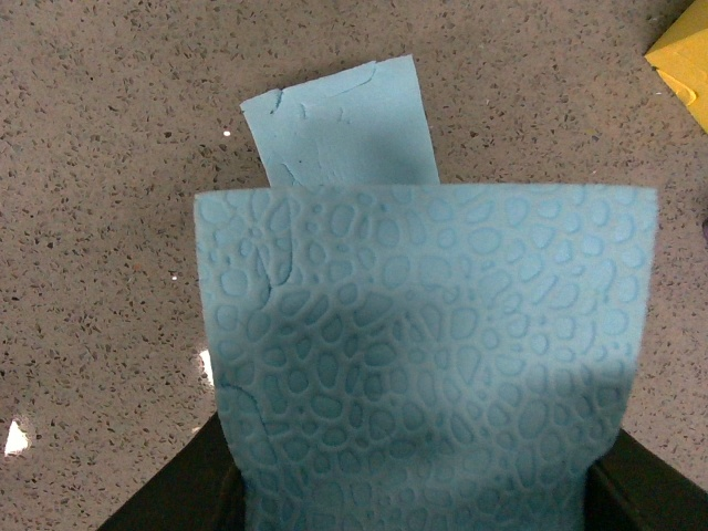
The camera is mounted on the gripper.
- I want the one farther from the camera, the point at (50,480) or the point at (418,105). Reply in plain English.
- Of the two, the point at (50,480) and the point at (418,105), the farther is the point at (50,480).
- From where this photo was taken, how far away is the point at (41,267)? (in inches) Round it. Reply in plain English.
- The range from the camera to the point at (41,267) is 7 inches.
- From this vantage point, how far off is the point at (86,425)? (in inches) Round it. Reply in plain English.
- In this image, the depth of the point at (86,425) is roughly 8 inches.
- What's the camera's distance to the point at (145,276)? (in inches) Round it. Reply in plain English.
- The depth of the point at (145,276) is 8 inches.
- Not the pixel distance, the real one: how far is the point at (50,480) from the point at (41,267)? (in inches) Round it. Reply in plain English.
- The distance from the point at (50,480) to the point at (41,267) is 4 inches.
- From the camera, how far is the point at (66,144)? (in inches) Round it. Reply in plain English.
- The camera is separated from the point at (66,144) by 7 inches.
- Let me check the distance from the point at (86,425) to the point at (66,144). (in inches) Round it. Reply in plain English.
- The Euclidean distance from the point at (86,425) to the point at (66,144) measures 5 inches.
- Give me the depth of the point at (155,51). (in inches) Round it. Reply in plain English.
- The depth of the point at (155,51) is 7 inches.
